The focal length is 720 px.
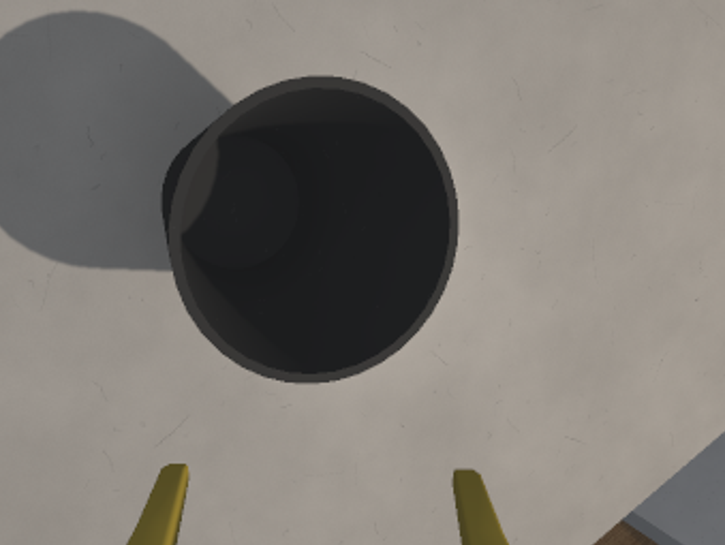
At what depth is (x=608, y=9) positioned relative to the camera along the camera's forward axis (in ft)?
1.140

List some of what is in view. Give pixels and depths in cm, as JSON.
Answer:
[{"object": "cup", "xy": [311, 229], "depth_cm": 28.8}]

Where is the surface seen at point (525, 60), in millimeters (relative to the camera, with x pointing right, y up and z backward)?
(72, 94, -335)

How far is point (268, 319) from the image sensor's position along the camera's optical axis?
24.1cm

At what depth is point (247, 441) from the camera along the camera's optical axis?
314 millimetres

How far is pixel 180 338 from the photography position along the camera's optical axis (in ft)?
0.966

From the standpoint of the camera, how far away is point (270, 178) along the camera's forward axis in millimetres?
294

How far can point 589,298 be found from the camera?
0.375 m

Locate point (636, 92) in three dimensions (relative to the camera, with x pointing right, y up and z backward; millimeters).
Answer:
(132, 86, -363)

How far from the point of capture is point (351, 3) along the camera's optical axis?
29.9 cm

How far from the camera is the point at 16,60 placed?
9.99 inches
